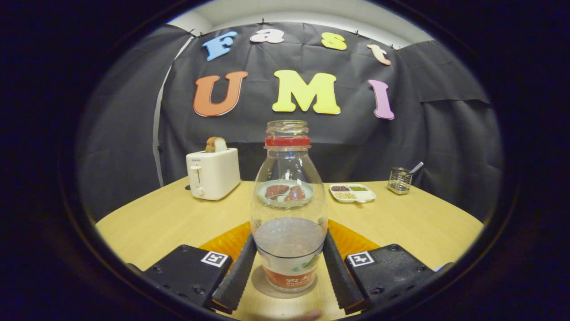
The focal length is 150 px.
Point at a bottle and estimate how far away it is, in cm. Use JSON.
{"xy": [290, 220], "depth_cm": 9.2}
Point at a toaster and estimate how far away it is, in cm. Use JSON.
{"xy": [212, 167], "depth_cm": 36.8}
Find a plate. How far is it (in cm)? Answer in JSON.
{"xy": [359, 194], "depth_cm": 42.8}
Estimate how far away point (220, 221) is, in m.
0.280
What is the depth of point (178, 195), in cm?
38.9
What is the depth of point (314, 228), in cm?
9.6
